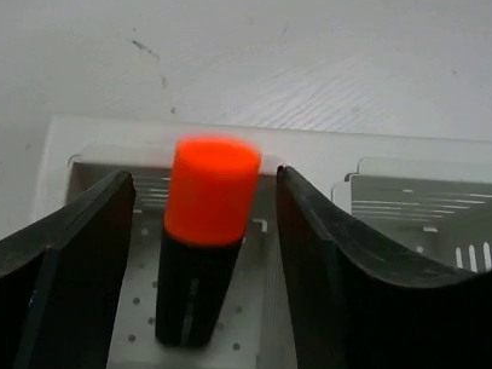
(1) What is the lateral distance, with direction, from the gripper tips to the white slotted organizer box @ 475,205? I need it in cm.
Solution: Right by 9.8 centimetres.
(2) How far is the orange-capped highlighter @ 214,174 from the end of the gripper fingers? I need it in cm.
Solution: 1.8 centimetres.
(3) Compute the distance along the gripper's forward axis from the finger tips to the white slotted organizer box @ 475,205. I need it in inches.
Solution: 0.2 inches.
